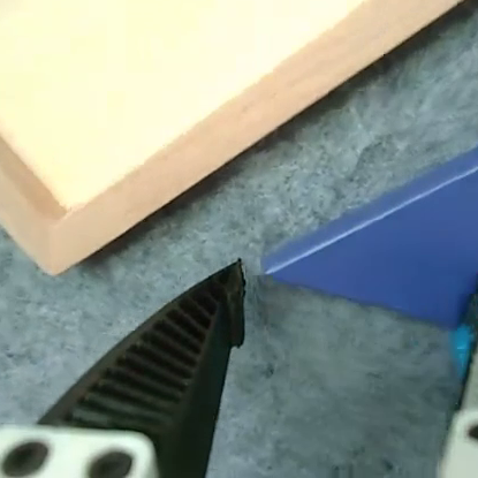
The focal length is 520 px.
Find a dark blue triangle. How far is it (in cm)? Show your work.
Location: (423, 243)
Edge pixels: (395, 189), (460, 315)
Apparent size = √((460 − 395)² + (315 − 189)²) = 142 px
Physical size ≈ 3.2 cm
Distance from the camera = focal length × physical size / apparent size = 520 × 3.2 / 142 = 11.7 cm
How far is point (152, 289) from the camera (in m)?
0.128
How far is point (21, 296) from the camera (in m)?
0.131
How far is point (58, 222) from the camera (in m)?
0.114
